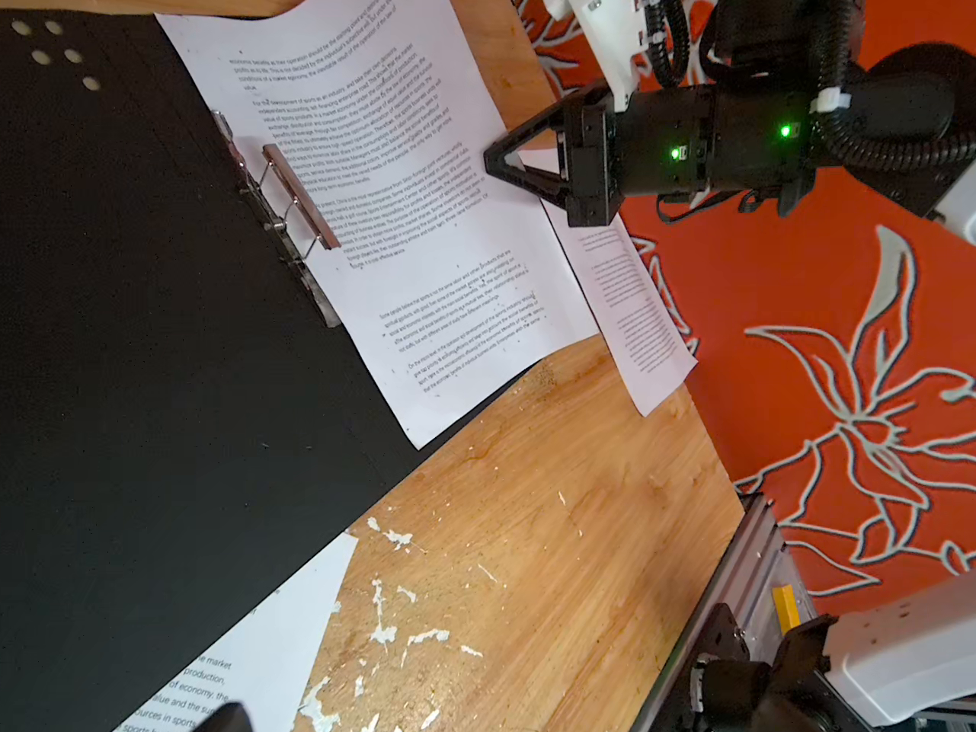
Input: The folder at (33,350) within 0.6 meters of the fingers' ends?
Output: Yes.
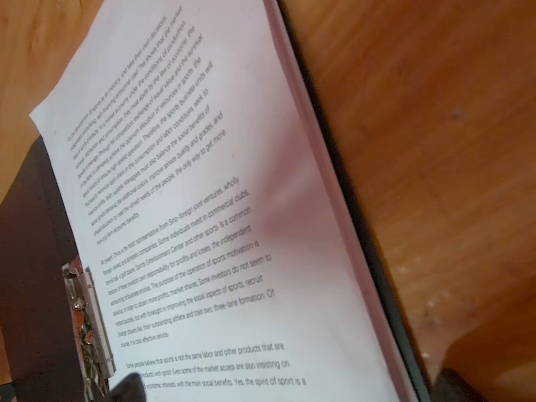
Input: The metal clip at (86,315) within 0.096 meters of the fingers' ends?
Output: No.
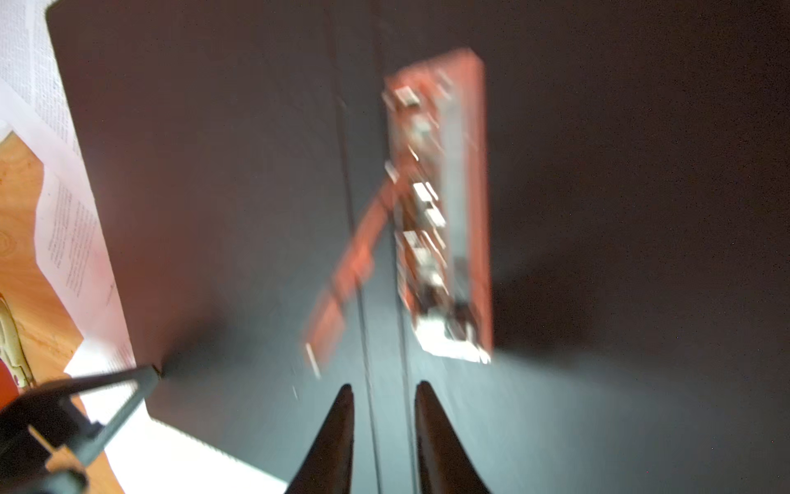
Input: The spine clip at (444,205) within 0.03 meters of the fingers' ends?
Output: No.
